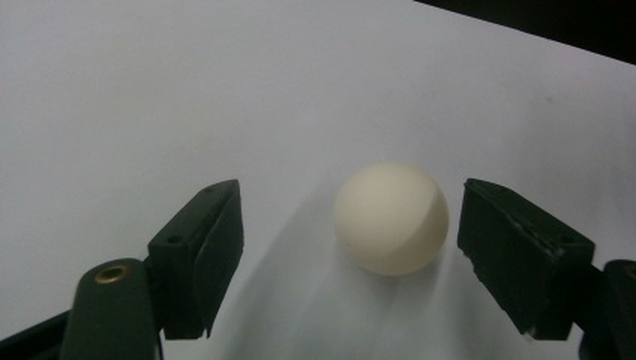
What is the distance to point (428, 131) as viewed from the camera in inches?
7.00

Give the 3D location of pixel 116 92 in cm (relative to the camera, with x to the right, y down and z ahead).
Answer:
(-11.1, -4.9, 17.8)

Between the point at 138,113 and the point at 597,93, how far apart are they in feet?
0.923

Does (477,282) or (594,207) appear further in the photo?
(594,207)

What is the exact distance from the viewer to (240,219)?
0.096 metres

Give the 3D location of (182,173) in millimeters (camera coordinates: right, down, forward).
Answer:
(-62, -3, 148)

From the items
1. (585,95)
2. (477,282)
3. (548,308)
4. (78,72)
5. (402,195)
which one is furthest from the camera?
(585,95)

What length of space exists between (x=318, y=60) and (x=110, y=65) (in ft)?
0.414

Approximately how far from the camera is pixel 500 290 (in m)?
0.079

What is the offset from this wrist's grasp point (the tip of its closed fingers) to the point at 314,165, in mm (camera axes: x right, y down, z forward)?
(-11, -14, 43)

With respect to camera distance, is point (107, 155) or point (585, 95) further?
point (585, 95)

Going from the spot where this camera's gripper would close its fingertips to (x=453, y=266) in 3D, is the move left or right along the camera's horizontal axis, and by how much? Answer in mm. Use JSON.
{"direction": "right", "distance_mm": 44}

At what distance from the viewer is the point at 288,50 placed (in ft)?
0.712

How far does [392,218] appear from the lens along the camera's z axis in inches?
3.94

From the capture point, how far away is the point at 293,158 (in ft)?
0.519

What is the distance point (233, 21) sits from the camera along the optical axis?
23.5 cm

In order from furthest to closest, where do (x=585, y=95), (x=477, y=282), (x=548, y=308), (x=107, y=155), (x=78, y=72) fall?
(x=585, y=95)
(x=78, y=72)
(x=107, y=155)
(x=477, y=282)
(x=548, y=308)

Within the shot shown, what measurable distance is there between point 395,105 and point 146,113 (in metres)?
0.137

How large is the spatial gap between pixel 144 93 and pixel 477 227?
0.178 meters

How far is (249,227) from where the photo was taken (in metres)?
0.133

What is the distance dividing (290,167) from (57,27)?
194 mm

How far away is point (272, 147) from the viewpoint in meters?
0.161

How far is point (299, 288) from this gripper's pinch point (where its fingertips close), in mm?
37

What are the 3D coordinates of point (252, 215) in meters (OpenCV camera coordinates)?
(-0.027, 0.015, 0.137)

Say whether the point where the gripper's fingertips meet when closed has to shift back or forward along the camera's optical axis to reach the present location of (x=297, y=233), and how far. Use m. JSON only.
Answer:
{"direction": "forward", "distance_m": 0.019}

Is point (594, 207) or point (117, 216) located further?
point (594, 207)

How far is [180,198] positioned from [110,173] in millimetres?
36
